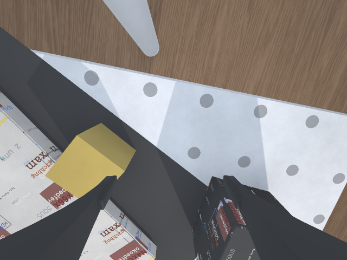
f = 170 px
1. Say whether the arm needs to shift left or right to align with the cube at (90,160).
left
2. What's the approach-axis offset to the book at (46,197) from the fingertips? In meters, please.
0.053 meters
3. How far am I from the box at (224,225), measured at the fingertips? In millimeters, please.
65 millimeters
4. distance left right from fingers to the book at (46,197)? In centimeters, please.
left by 11.9 centimeters
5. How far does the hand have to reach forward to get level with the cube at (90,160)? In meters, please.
0.028 meters
